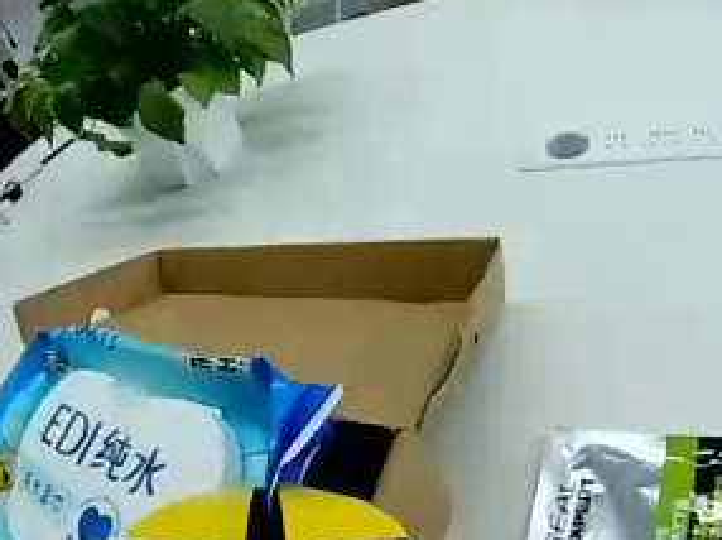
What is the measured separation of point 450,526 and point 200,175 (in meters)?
0.55

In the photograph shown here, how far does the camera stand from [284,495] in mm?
104

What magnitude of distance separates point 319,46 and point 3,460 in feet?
3.02

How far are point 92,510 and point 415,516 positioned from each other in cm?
12.3

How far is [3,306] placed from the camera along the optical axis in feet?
2.07

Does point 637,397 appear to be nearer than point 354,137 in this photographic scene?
Yes

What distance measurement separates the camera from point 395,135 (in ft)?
1.84

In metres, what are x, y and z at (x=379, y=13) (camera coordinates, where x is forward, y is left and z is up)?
(0.963, -0.052, 0.500)

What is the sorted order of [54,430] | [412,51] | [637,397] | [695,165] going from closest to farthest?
[54,430] → [637,397] → [695,165] → [412,51]

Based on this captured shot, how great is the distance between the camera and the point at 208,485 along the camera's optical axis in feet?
0.41

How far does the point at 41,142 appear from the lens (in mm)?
1470

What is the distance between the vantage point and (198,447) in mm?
135

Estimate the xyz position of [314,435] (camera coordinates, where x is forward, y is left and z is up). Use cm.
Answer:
(12.6, 1.1, -4.1)

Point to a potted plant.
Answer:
(162, 36)

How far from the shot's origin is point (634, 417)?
0.25 meters

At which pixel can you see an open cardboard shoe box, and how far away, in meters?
(326, 301), 0.368 meters

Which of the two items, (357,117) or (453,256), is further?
(357,117)

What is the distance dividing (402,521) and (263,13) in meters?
0.58

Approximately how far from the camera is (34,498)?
150mm
